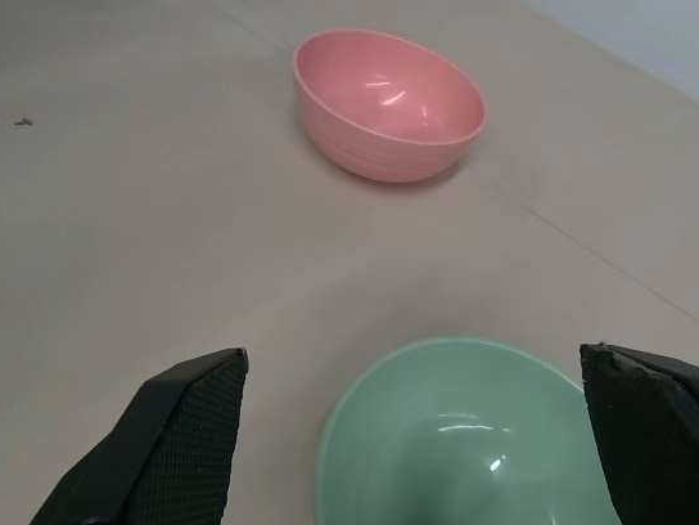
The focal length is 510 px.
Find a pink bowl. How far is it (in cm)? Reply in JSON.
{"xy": [389, 110], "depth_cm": 37.2}
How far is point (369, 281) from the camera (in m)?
0.296
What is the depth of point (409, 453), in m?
0.217
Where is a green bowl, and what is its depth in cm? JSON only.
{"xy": [463, 502], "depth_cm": 21.5}
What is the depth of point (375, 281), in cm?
29.8
